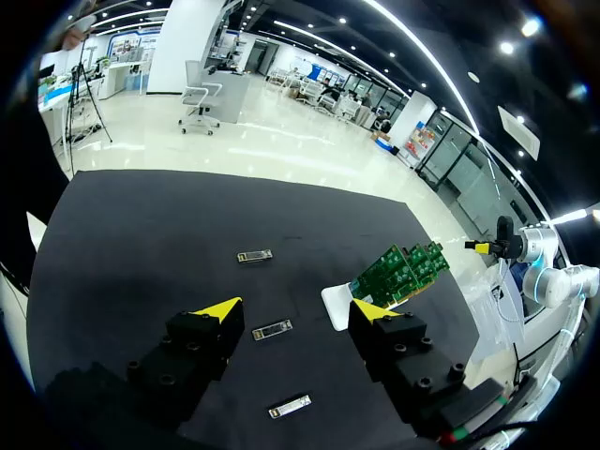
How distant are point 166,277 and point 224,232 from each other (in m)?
0.132

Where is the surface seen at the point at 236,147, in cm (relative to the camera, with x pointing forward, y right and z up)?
(208.5, -76.3, 94.3)

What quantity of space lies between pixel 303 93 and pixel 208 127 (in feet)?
13.265

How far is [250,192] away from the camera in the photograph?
1.391 feet

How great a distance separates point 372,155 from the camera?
13.802 feet

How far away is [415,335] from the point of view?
6.9cm

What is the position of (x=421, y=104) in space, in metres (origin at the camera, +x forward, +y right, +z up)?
(4.291, 3.617, 3.752)

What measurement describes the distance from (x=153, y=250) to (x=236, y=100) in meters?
2.783

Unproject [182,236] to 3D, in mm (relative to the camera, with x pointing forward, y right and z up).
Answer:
(283, -198, -14)

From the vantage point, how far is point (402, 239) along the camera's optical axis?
58.9 cm

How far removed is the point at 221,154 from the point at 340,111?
4.735 meters

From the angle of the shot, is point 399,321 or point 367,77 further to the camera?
point 367,77

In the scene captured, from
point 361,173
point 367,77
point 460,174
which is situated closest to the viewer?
point 361,173

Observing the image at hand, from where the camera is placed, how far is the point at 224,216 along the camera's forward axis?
35.2 centimetres

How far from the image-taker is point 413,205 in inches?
121.95

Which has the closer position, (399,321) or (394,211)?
(399,321)

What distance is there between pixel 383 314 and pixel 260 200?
373 mm

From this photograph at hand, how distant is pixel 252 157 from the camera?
6.780 feet

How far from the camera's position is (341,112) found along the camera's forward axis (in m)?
5.187

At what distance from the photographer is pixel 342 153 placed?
11.194 feet

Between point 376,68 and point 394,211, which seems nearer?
point 394,211

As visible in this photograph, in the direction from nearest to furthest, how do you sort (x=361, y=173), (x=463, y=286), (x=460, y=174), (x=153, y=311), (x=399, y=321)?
(x=399, y=321) → (x=153, y=311) → (x=463, y=286) → (x=361, y=173) → (x=460, y=174)

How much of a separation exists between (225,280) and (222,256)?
43mm
